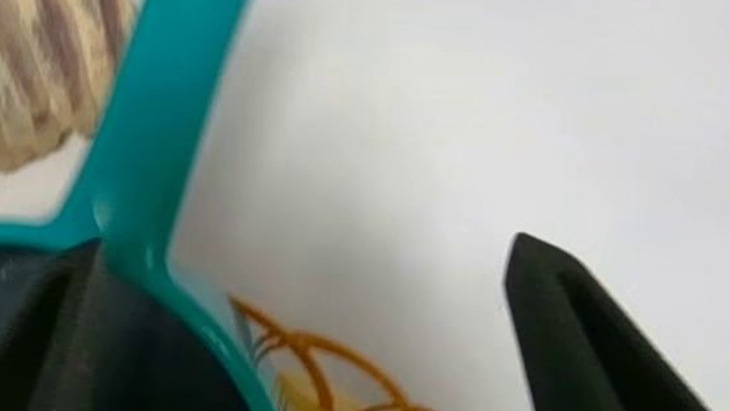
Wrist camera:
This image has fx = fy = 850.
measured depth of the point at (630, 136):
12.7 inches
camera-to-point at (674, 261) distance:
11.9 inches
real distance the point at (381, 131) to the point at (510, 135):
1.8 inches
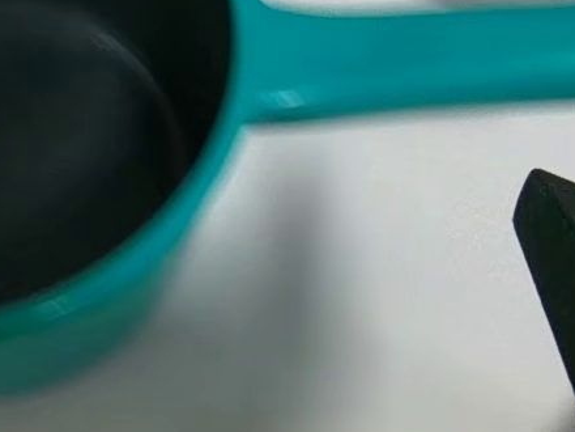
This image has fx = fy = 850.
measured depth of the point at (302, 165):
8.8 inches
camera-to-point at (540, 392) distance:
8.4 inches
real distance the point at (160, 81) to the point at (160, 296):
2.1 inches
